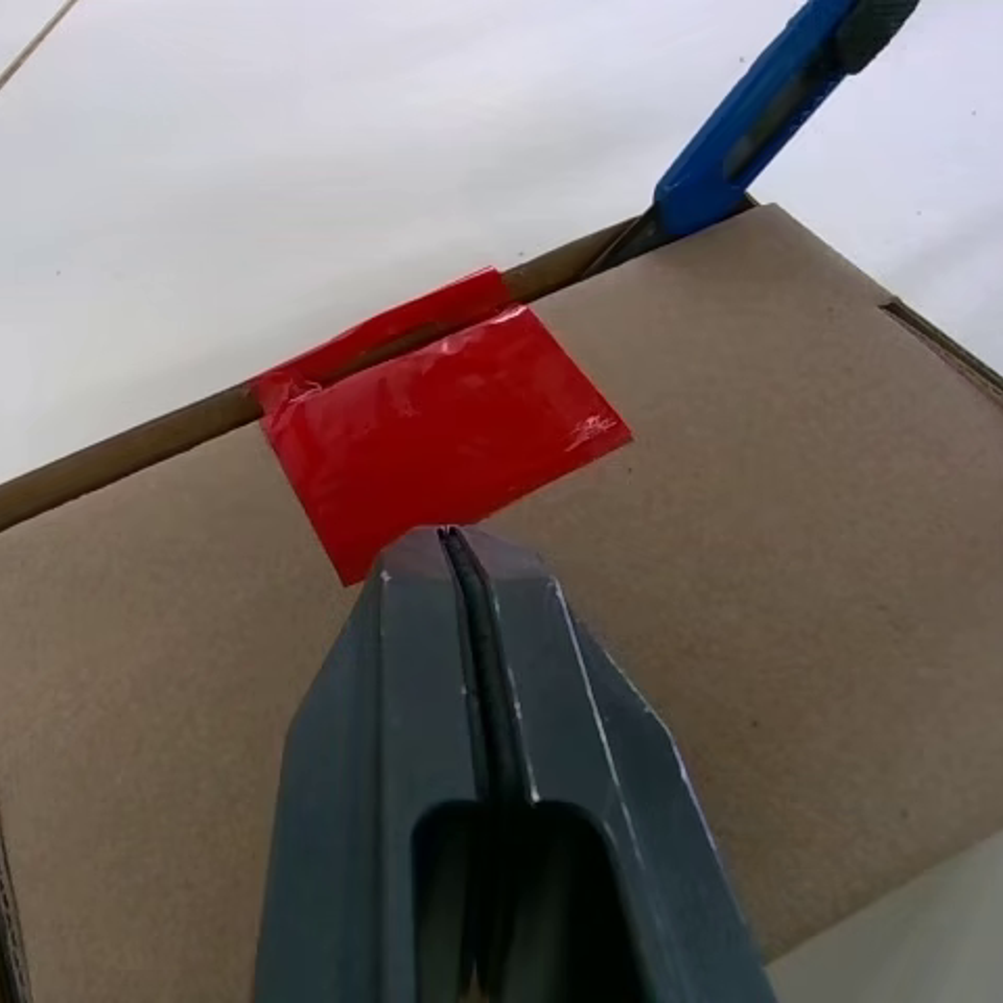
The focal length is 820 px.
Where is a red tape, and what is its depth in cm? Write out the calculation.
Location: (441, 433)
Edges: (295, 486), (563, 349)
Span in pixels = sqrt((563 - 295)**2 + (486 - 349)**2) = 301 px
True span ~ 4.6 cm
Distance from the camera = focal length * true span / span in pixels = 820 * 4.6 / 301 = 12.5 cm
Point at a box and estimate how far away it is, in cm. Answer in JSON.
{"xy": [813, 554], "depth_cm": 10.4}
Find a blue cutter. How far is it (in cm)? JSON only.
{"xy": [832, 40], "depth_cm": 13.0}
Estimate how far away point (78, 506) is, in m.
0.116
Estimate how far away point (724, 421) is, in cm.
11.7
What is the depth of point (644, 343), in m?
0.124
